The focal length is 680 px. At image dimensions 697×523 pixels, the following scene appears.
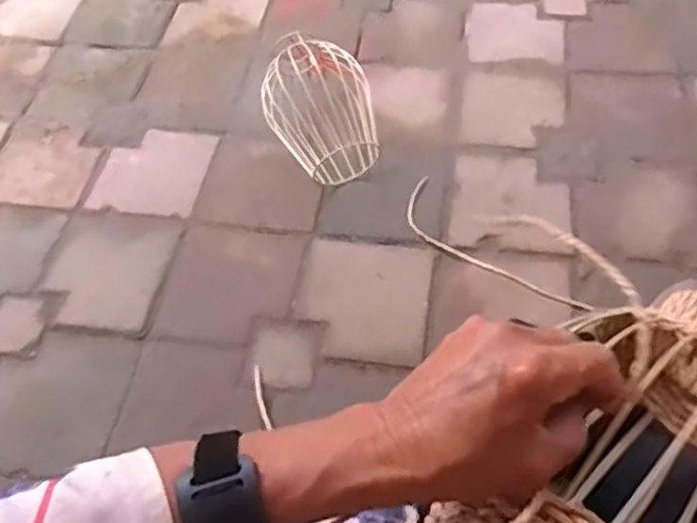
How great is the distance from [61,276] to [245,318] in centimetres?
31.5

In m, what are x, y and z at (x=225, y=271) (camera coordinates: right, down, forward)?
(-0.189, 0.011, 1.064)

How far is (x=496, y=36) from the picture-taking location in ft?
4.311

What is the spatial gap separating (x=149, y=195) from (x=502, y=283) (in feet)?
1.977

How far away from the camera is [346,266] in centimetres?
106.2

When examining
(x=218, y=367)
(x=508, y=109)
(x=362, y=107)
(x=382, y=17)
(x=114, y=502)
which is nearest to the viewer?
(x=114, y=502)

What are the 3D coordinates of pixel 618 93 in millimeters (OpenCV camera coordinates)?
(496, -310, 1216)

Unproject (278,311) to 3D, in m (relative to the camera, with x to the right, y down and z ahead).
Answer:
(-0.102, 0.070, 1.023)

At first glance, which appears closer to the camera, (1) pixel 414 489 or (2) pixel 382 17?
(1) pixel 414 489

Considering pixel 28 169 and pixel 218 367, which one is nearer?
pixel 218 367

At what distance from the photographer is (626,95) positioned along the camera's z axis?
1210mm

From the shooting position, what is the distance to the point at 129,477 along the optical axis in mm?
324

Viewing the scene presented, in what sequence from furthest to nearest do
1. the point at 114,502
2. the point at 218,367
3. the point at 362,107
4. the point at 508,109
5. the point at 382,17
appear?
the point at 382,17 > the point at 508,109 > the point at 362,107 > the point at 218,367 > the point at 114,502

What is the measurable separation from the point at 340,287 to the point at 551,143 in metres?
0.456

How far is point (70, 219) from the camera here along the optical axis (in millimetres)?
1151

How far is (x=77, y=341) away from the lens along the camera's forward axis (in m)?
1.035

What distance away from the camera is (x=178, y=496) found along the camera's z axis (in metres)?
0.318

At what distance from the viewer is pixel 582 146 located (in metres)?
1.156

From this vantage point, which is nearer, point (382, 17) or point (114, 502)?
point (114, 502)

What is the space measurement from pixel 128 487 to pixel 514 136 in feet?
3.263

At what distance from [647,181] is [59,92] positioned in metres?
1.112

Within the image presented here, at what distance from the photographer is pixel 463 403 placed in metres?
0.328

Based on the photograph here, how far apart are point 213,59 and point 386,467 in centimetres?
116.5
